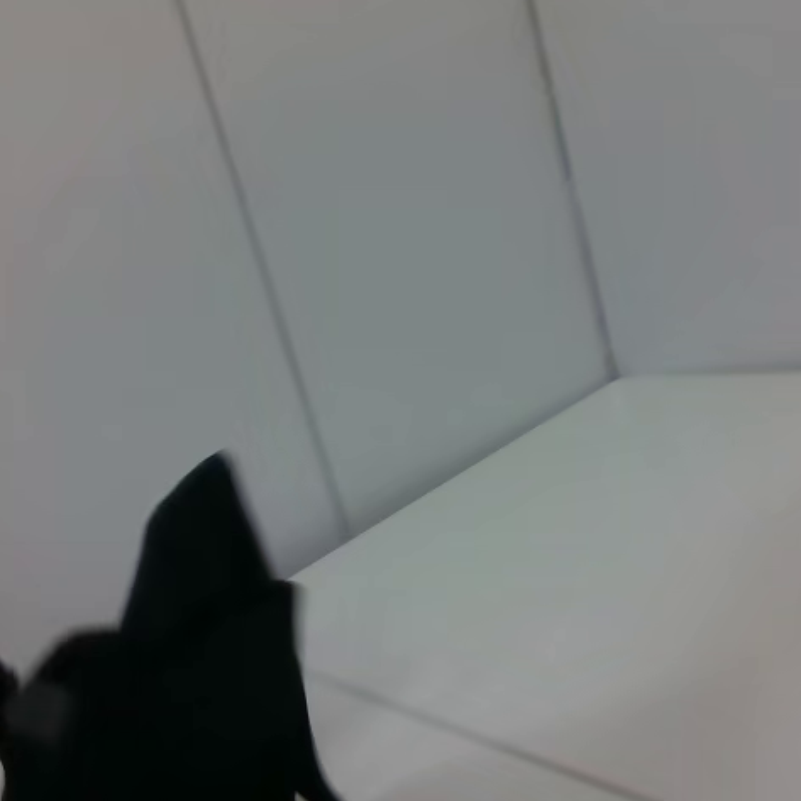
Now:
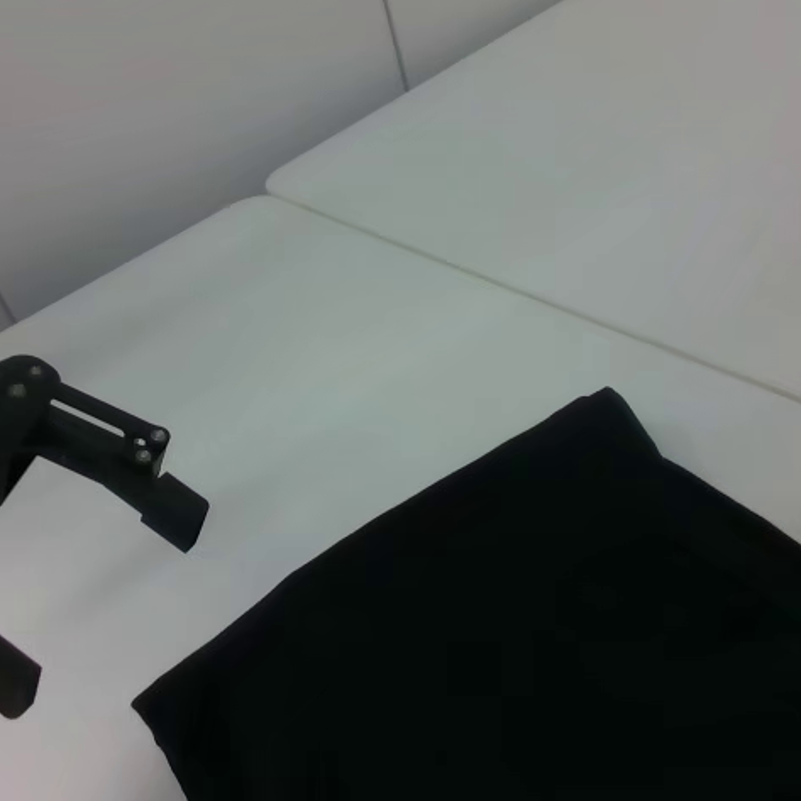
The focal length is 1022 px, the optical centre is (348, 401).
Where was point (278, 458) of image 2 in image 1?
out of view
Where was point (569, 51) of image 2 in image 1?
[493, 500]
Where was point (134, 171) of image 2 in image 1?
[93, 622]
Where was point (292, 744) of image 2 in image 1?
out of view
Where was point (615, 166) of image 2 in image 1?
[540, 602]
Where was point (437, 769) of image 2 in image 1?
out of view
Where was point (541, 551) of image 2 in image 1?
out of view
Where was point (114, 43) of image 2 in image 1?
[83, 507]
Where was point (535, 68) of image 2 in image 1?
[465, 515]
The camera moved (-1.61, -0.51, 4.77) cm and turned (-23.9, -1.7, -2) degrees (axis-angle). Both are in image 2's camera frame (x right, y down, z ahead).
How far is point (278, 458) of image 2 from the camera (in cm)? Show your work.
In image 1: out of view, so can't triangulate
Depth by eye ≈ 53.7 cm
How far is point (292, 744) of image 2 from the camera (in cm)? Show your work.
In image 1: out of view, so can't triangulate
Depth by eye ≈ 38.8 cm
